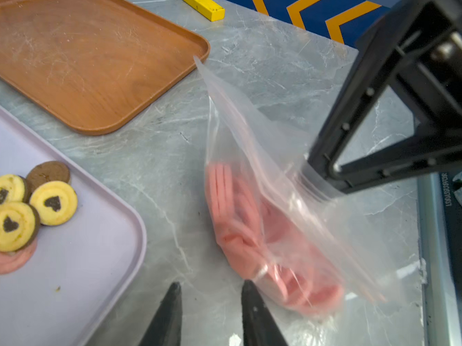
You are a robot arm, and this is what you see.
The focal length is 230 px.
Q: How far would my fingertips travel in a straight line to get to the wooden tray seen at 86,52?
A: 317 millimeters
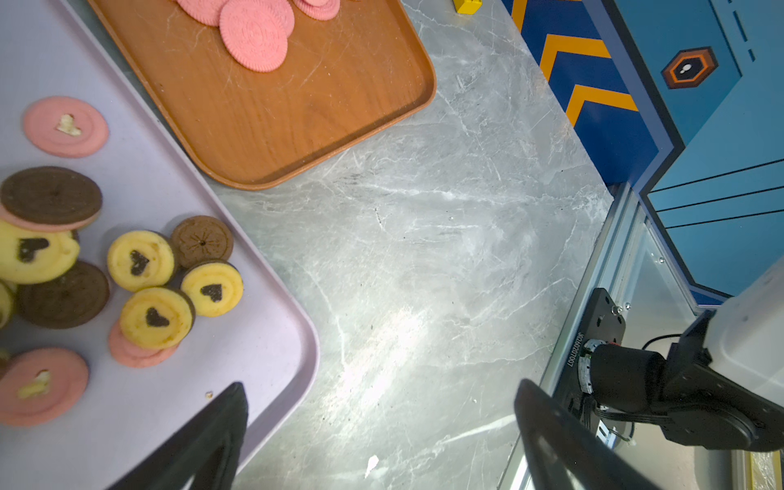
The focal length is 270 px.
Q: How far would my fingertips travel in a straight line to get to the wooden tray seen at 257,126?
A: 180 millimeters
